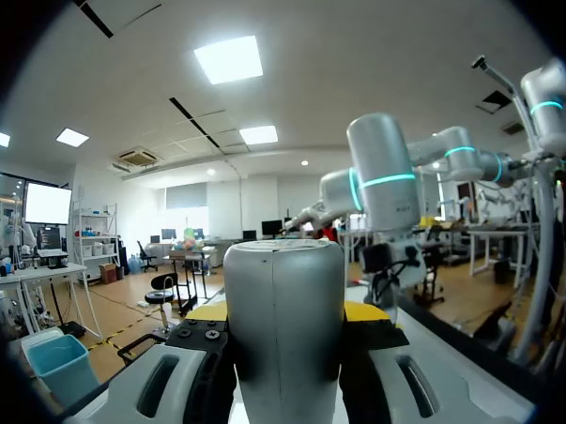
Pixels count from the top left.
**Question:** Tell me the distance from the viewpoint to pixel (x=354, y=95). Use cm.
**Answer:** 218.0 centimeters or so.

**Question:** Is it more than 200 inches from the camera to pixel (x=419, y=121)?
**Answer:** no

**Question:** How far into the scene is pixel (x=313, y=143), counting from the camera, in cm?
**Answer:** Looks like 382.0 centimeters.

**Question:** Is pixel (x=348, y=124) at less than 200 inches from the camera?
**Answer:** yes

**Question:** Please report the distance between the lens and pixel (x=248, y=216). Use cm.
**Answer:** It's about 495.3 centimeters away.

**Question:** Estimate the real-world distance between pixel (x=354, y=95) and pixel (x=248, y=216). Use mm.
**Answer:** It's about 3698 millimeters.

